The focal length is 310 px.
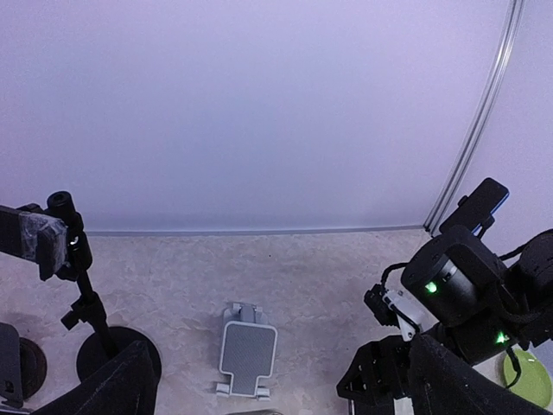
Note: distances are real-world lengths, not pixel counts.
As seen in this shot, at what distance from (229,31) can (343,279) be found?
481mm

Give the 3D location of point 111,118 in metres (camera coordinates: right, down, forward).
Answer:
(-0.269, -0.146, 0.432)

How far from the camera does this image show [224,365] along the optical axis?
331 mm

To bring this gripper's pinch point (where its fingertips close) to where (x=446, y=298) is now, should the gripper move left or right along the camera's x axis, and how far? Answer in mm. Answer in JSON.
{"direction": "right", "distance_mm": 131}

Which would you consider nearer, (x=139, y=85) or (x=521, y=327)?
(x=521, y=327)

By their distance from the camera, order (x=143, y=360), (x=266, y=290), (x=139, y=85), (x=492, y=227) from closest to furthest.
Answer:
(x=143, y=360) < (x=139, y=85) < (x=266, y=290) < (x=492, y=227)

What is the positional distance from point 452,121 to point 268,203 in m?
0.51

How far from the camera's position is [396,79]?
55.4 cm

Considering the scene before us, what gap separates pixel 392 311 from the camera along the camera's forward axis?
0.30 m

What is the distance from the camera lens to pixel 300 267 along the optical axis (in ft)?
1.86

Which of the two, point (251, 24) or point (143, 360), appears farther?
point (251, 24)

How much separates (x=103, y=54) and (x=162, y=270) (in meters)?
0.36

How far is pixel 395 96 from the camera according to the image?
578 mm

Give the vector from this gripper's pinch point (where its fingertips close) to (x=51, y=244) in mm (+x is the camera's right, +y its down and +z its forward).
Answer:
(-115, -33, 29)

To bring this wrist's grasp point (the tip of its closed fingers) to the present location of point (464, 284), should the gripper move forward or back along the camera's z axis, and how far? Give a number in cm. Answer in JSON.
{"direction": "forward", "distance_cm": 10.8}

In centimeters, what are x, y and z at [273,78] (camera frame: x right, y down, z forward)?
(-0.7, -21.9, 48.5)

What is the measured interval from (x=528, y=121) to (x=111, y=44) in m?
0.89

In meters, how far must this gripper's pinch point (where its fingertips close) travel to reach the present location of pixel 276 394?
0.31

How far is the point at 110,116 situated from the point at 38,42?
7.08 inches

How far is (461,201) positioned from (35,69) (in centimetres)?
77.4

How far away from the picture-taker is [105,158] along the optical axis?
46.5cm

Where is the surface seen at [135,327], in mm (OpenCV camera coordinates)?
(-199, 167, 374)

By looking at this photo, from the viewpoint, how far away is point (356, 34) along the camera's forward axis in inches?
18.81

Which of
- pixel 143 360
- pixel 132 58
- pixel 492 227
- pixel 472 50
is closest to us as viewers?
pixel 143 360

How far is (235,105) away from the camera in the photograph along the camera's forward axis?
0.49m

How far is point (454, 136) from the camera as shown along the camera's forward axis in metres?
0.70

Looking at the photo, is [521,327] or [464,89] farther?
[464,89]
